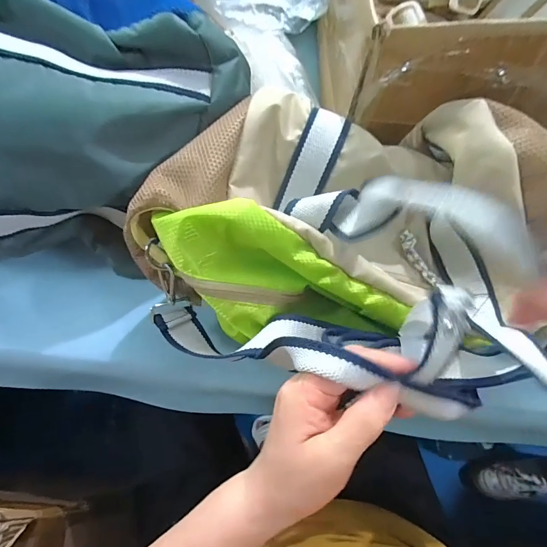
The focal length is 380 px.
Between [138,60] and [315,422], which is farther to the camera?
[138,60]

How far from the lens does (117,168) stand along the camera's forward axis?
1.189 ft

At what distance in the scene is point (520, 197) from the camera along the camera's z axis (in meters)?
0.339

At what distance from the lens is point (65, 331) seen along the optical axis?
40.1 cm

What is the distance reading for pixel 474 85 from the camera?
0.373 metres

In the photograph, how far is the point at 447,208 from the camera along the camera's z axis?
217mm

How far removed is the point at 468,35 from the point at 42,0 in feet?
1.193

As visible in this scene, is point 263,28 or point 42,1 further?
point 263,28

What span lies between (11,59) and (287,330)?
33.0 cm

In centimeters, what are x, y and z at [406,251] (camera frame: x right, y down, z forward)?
(13.2, -1.7, 39.7)

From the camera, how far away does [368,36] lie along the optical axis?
1.157ft

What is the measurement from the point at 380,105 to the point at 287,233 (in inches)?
6.76

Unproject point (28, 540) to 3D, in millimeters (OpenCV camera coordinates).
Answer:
(-273, 297, 361)

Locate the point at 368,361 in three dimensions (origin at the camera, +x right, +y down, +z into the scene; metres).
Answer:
(0.052, 0.051, 0.209)

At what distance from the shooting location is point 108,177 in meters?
0.361

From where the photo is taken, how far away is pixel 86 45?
14.43 inches

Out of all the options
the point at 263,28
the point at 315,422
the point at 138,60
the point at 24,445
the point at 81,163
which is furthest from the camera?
the point at 24,445

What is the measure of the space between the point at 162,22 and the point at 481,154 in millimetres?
296

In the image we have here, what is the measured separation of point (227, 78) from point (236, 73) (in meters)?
0.013

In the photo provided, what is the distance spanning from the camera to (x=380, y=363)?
0.690 feet

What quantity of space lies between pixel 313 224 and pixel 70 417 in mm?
1017

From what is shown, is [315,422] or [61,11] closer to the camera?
[315,422]

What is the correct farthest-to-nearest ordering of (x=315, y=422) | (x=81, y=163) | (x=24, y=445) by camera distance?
1. (x=24, y=445)
2. (x=81, y=163)
3. (x=315, y=422)
